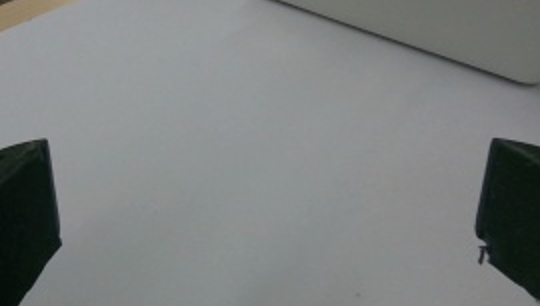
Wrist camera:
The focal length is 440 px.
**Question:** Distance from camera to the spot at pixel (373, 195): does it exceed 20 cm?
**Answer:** yes

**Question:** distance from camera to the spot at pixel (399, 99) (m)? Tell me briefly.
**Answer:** The spot at pixel (399, 99) appears at a camera distance of 0.318 m.

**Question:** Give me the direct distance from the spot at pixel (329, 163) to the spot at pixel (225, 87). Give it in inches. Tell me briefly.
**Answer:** From the spot at pixel (329, 163) to the spot at pixel (225, 87) it is 3.9 in.

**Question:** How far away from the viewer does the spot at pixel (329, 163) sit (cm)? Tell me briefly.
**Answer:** The distance from the camera to the spot at pixel (329, 163) is 26.7 cm.

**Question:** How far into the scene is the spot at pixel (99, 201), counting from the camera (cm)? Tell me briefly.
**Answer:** The camera sees the spot at pixel (99, 201) at a depth of 23.3 cm.

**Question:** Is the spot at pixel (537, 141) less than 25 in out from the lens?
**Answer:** yes

